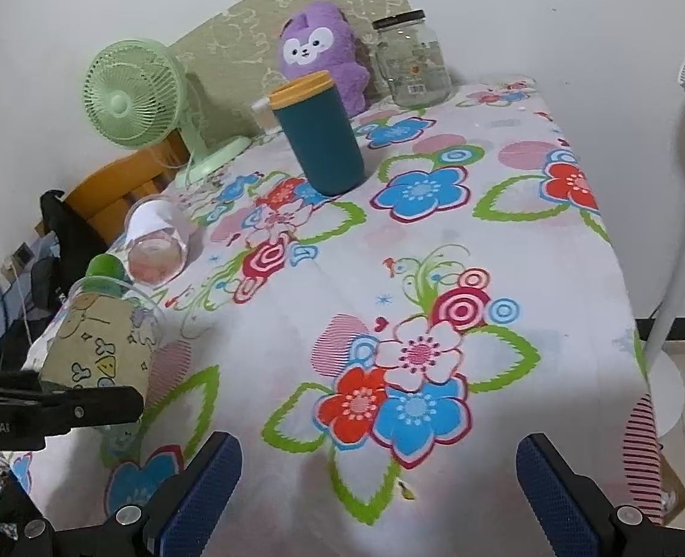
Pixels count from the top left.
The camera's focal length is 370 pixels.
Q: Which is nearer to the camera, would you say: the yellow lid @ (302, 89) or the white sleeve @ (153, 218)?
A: The yellow lid
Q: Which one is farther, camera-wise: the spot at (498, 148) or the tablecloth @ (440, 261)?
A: The spot at (498, 148)
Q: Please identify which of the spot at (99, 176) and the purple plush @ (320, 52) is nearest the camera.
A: The purple plush @ (320, 52)
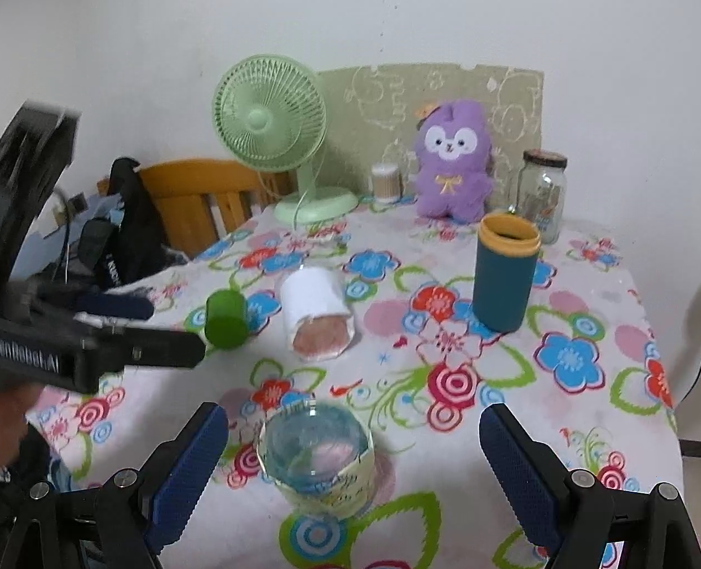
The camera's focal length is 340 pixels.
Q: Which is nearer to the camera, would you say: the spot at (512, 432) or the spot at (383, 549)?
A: The spot at (512, 432)
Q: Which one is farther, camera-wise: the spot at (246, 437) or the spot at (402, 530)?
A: The spot at (246, 437)
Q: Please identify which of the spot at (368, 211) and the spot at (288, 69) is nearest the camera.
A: The spot at (288, 69)
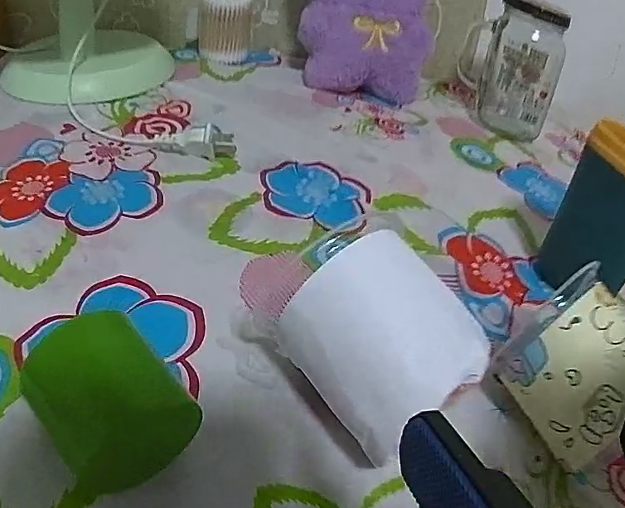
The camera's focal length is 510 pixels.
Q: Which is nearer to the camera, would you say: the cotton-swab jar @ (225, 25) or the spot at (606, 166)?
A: The spot at (606, 166)
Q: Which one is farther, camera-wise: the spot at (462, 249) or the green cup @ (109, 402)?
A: The spot at (462, 249)
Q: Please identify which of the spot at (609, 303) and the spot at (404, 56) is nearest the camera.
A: The spot at (609, 303)
